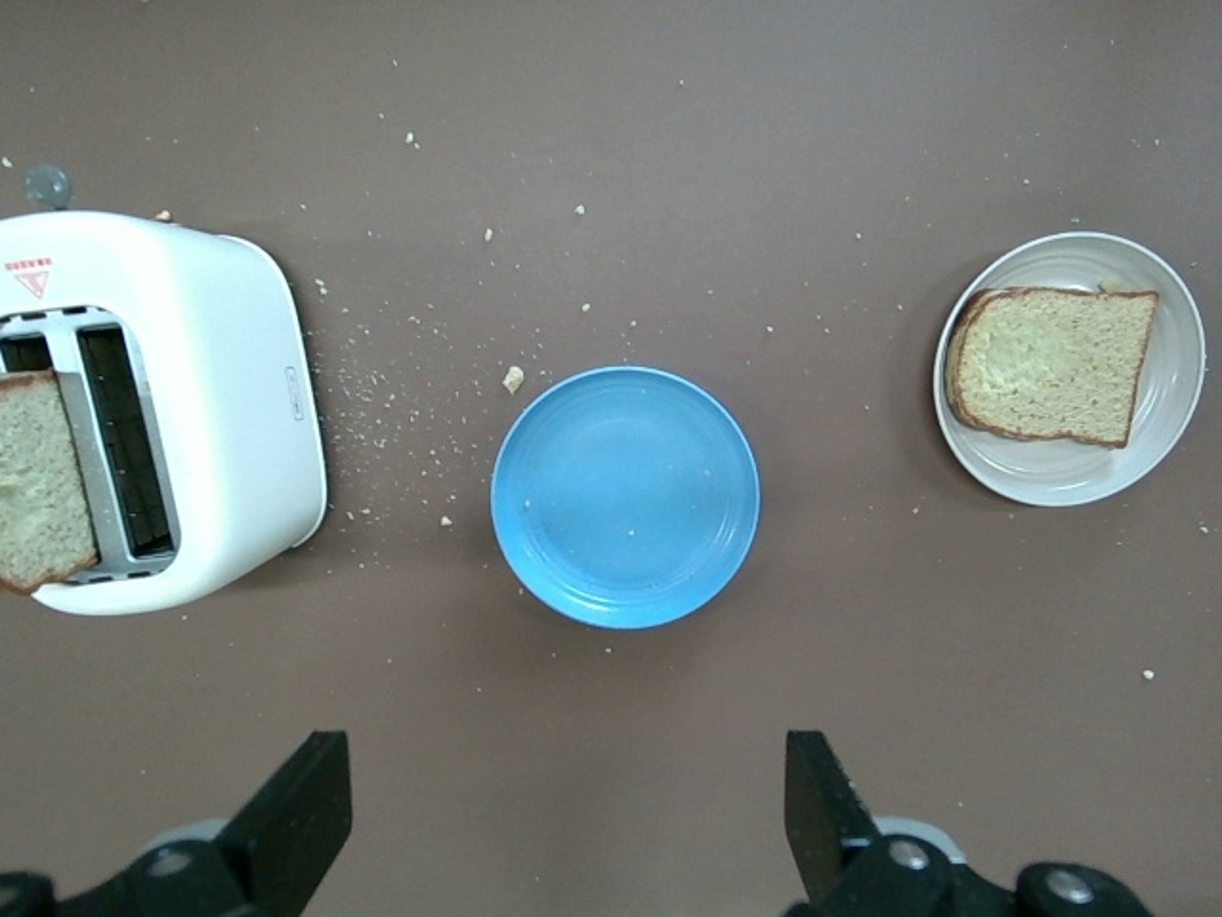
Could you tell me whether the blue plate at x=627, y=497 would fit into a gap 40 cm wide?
yep
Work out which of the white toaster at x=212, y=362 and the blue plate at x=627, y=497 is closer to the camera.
white toaster
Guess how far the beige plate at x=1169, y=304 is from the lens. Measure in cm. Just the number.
53.0
